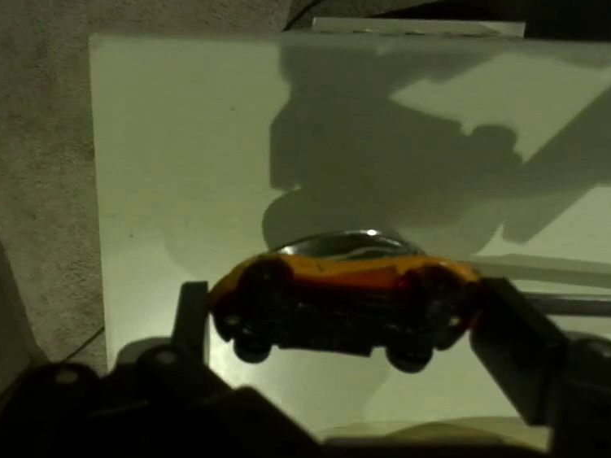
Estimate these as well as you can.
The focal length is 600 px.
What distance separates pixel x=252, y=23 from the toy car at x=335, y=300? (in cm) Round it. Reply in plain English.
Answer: Around 120 centimeters, point to point.
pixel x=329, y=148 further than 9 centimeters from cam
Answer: yes
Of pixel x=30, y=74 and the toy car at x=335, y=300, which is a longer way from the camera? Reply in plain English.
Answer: Pixel x=30, y=74.
